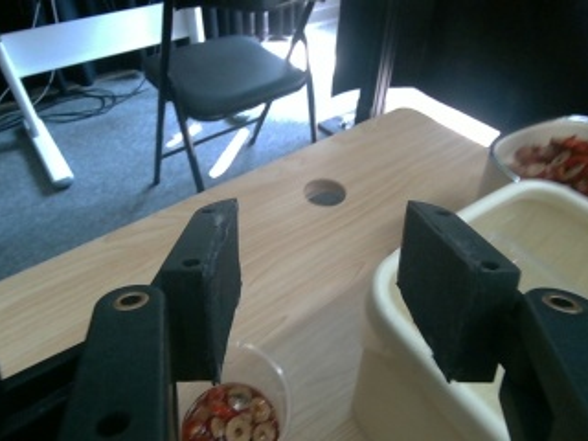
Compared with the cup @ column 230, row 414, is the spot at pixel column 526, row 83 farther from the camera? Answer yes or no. yes
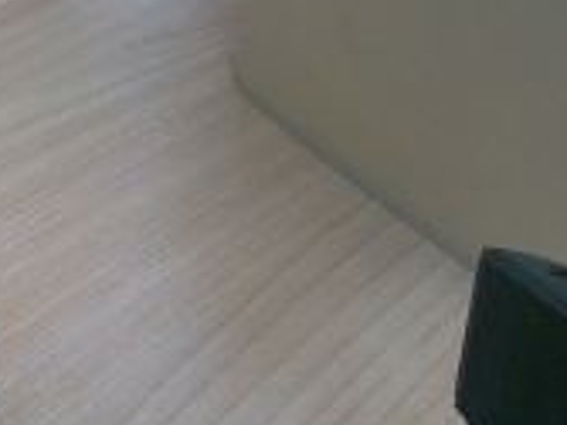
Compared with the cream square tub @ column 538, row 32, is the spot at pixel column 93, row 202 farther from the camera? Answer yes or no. yes
